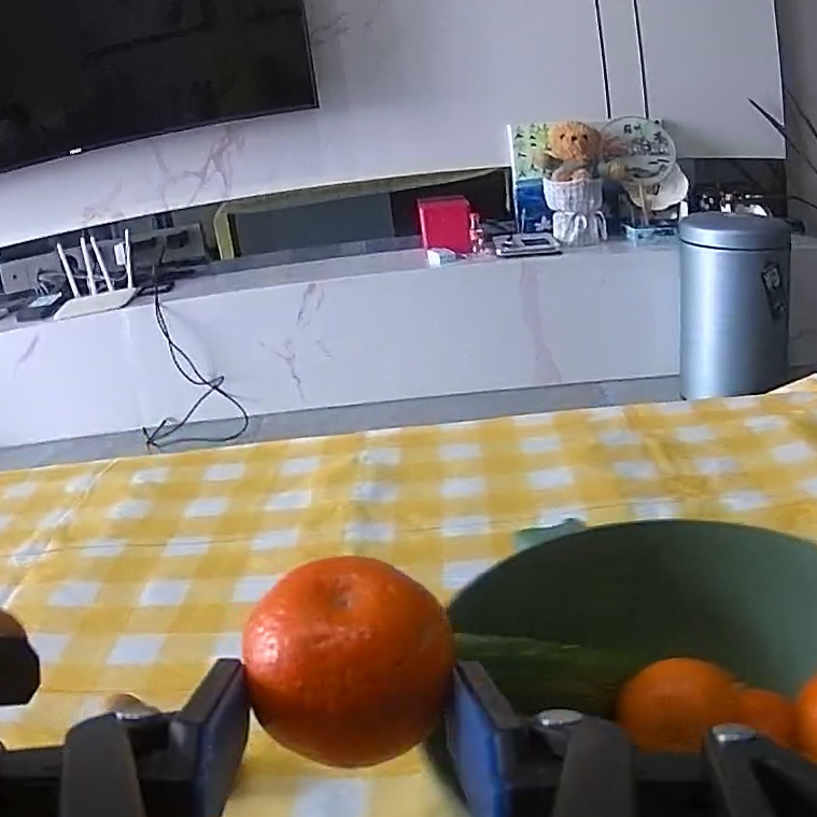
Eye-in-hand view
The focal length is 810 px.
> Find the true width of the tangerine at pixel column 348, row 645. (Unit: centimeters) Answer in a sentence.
The real-world width of the tangerine at pixel column 348, row 645 is close to 3.6cm.
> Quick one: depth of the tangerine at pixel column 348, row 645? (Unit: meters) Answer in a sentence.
The tangerine at pixel column 348, row 645 appears at a camera distance of 0.128m.
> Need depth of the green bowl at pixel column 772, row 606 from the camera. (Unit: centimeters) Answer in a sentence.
Looking through the camera, the green bowl at pixel column 772, row 606 is about 31.1cm away.
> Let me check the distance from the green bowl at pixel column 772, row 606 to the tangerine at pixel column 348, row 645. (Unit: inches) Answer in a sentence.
The Euclidean distance from the green bowl at pixel column 772, row 606 to the tangerine at pixel column 348, row 645 measures 10.2in.
